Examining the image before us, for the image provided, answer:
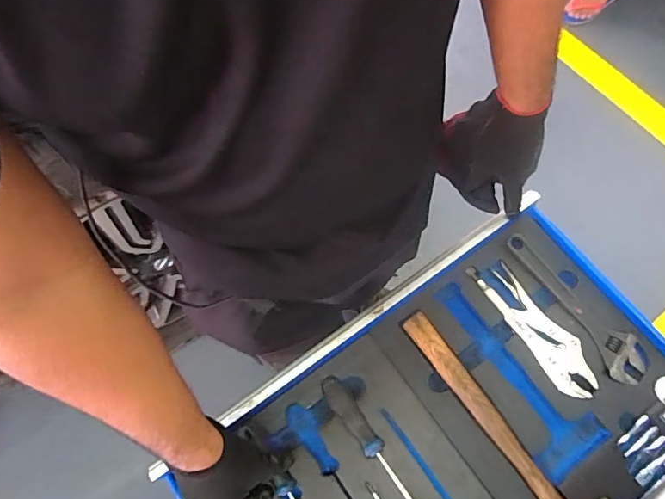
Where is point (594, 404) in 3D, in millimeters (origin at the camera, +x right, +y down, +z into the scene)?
(334, 199, 561)

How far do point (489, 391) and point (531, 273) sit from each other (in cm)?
17.5

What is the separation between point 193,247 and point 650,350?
584 mm

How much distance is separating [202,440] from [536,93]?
1.524 ft

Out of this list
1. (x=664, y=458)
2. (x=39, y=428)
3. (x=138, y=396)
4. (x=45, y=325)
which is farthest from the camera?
(x=39, y=428)

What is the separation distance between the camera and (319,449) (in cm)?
60.9

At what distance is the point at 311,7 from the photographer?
0.758 ft

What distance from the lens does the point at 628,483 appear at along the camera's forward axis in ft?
1.71

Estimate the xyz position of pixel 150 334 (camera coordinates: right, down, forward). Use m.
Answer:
(-0.147, 0.071, 0.424)

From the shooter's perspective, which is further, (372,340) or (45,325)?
(372,340)

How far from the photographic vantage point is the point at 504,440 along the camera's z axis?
0.55m

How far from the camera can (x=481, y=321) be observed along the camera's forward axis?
62.8 centimetres

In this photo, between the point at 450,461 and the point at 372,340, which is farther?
the point at 372,340

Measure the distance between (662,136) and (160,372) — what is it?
1582 mm

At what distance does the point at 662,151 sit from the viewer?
1.38 metres

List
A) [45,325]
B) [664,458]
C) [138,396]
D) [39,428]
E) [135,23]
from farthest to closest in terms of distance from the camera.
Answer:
1. [39,428]
2. [664,458]
3. [138,396]
4. [45,325]
5. [135,23]

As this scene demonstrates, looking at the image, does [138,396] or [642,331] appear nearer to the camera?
[138,396]

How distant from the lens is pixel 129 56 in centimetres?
20.9

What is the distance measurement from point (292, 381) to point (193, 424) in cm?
16.6

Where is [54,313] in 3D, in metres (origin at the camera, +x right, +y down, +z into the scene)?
(-0.182, 0.044, 0.350)

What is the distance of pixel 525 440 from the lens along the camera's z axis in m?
0.55

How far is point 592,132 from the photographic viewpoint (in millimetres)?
1505

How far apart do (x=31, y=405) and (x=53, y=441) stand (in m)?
0.12
